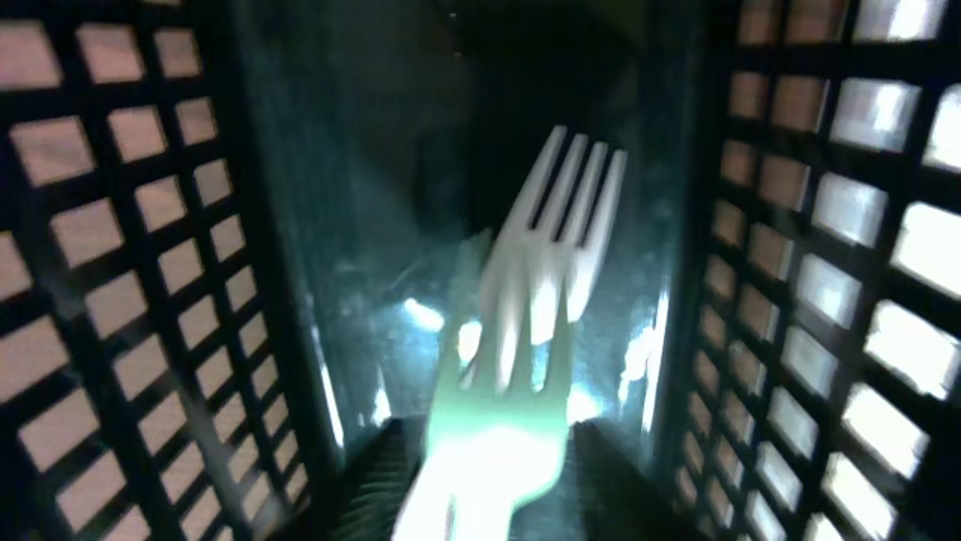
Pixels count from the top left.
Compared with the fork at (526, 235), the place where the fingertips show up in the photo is lower.
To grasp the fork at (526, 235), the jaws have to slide right.
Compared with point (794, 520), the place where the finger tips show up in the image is higher.
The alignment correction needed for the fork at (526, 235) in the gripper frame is 1.1 cm right and 2.9 cm up.
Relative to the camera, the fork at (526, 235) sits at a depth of 11.6 cm.
